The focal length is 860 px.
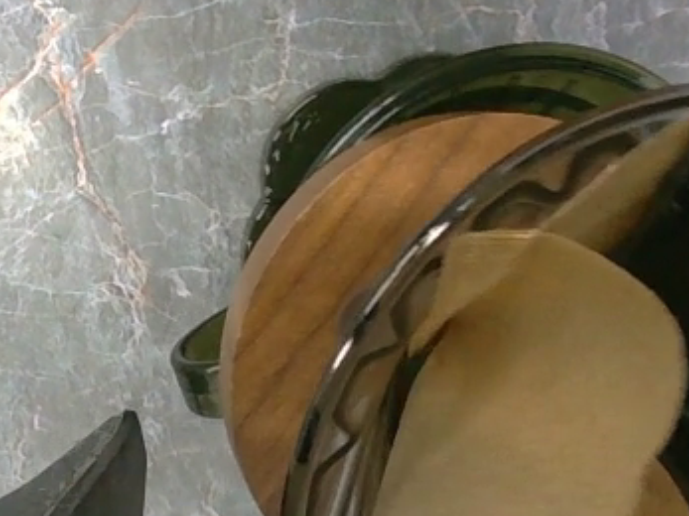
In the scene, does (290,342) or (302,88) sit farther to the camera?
(302,88)

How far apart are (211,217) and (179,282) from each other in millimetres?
21

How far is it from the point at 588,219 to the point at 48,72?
0.157m

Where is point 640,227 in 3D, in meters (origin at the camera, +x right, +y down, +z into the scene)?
(0.039, -0.004, 0.117)

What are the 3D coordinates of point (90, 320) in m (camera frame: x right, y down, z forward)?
(-0.074, 0.018, 0.243)

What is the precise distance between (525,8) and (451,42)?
2.3 cm

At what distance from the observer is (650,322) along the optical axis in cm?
10.1

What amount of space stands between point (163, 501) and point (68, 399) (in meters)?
0.046

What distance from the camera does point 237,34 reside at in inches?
9.14

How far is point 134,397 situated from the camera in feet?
0.829

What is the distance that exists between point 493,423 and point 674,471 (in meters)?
0.027

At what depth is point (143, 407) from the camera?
255 mm

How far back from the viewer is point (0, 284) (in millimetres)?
234

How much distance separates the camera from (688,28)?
264 millimetres

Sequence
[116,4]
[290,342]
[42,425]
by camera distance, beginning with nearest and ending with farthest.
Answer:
[290,342]
[116,4]
[42,425]

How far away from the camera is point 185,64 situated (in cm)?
23.1

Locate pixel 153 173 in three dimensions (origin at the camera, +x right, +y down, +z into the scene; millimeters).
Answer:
(-53, -23, 236)

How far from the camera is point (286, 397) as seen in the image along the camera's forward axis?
160 mm

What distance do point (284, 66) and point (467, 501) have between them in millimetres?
162

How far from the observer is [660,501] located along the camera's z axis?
0.110m

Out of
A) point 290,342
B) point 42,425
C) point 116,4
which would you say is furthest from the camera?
point 42,425

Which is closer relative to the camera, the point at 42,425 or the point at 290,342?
the point at 290,342
